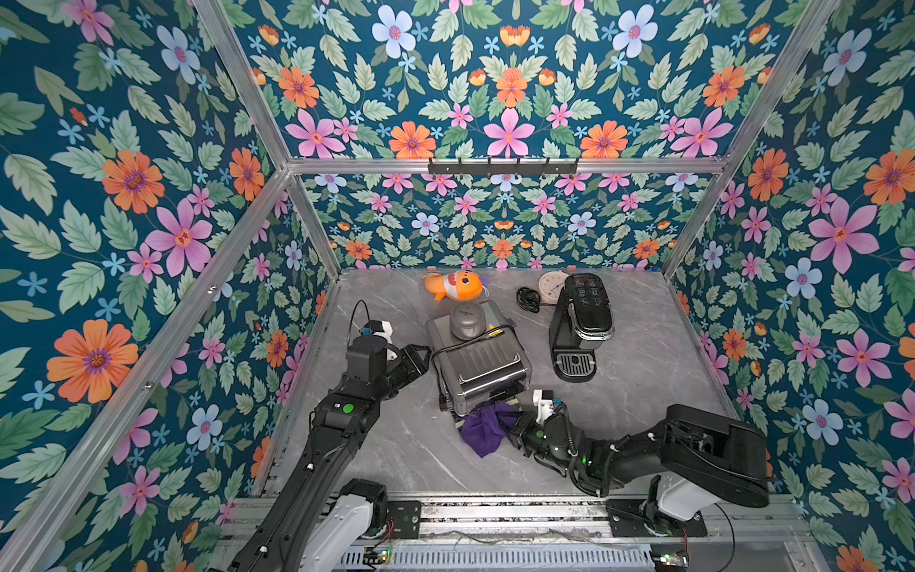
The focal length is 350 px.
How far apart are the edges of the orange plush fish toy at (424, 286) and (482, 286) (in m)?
0.198
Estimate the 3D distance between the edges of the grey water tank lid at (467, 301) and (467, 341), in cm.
8.3
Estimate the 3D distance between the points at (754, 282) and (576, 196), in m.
0.515
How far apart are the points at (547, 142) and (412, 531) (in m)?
0.973
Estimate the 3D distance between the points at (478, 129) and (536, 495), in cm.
89.8
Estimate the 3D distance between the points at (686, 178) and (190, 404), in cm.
131.0
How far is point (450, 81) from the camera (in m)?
0.799
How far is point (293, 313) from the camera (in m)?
1.030
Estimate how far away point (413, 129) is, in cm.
88.3
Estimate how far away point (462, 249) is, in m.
1.200
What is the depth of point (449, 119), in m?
0.866
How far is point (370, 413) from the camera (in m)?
0.553
